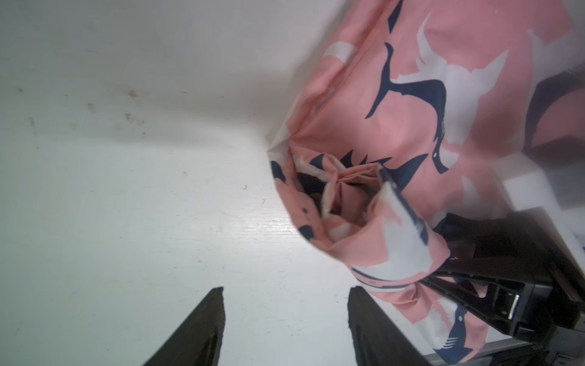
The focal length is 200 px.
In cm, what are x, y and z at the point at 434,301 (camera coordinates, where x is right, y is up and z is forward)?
(14.6, -11.3, 20.5)

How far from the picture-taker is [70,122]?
136 mm

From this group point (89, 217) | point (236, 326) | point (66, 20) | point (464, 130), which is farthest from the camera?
point (236, 326)

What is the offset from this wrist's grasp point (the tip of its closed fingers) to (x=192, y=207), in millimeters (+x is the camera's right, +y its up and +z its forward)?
(-80, 30, 73)

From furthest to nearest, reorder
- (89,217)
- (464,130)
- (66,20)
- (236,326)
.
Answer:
1. (236,326)
2. (464,130)
3. (89,217)
4. (66,20)

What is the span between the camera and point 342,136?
165 millimetres

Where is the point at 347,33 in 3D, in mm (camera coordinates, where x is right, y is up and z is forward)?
(42, 99, 147)

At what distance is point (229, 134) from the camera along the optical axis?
6.20 inches

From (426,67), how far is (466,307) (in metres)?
0.197

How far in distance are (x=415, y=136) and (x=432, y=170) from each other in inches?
1.66

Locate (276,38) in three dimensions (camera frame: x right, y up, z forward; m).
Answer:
(-0.009, 0.094, 0.145)

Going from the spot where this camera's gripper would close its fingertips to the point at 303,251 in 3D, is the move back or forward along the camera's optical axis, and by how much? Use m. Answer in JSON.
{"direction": "forward", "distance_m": 0.108}

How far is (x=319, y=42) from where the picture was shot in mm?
150

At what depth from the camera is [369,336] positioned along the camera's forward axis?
0.241 feet

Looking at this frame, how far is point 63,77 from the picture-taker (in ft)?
0.422

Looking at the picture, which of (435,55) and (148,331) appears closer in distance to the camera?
(435,55)

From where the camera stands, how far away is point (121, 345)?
19.3cm

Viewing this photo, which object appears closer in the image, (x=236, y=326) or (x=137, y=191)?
(x=137, y=191)

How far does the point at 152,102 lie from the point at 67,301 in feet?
0.570

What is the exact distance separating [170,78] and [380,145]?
0.546 ft

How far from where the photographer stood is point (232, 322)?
8.30 inches

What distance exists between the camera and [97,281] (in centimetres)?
17.1

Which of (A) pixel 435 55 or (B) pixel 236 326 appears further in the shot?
(B) pixel 236 326

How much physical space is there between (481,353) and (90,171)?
1.811 ft

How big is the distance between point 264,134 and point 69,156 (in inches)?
5.31

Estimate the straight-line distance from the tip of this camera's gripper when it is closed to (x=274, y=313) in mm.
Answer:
149

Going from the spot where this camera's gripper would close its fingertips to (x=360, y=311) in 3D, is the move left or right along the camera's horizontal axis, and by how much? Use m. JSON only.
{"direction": "right", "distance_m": 0.028}
